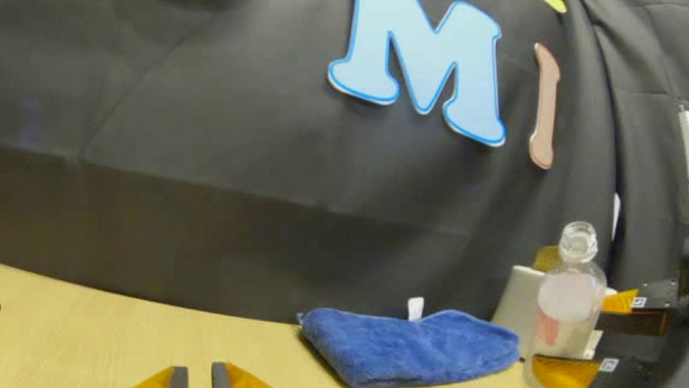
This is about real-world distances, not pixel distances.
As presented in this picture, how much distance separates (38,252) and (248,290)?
297mm

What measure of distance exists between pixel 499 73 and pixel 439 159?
27.7cm

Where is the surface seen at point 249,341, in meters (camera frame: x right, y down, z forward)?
(-0.103, 0.204, 0.424)

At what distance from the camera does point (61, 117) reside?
36.3 centimetres

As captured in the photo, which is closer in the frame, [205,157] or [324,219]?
[205,157]

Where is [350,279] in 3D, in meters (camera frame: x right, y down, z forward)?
(0.014, 0.145, 0.573)

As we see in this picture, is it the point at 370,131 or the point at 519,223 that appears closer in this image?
the point at 370,131

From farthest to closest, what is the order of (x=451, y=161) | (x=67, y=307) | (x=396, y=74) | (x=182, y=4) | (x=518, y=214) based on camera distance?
(x=518, y=214)
(x=451, y=161)
(x=396, y=74)
(x=182, y=4)
(x=67, y=307)

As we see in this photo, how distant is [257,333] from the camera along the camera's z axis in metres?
0.460

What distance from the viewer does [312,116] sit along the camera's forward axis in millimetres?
530

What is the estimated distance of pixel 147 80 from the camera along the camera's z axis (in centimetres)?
42.1

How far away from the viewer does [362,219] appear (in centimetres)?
57.1

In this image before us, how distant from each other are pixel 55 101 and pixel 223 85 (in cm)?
22.3

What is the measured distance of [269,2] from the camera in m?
0.503

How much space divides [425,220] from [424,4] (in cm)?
44.0

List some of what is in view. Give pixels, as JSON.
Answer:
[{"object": "bottle", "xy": [564, 302]}]

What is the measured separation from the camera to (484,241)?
69.6 cm

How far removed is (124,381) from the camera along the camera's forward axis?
9.28 inches
